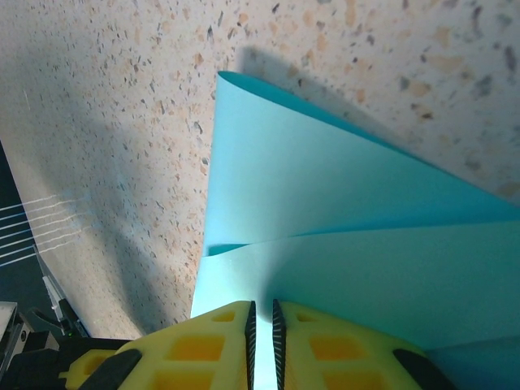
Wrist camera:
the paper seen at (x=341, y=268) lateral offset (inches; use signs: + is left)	-0.7
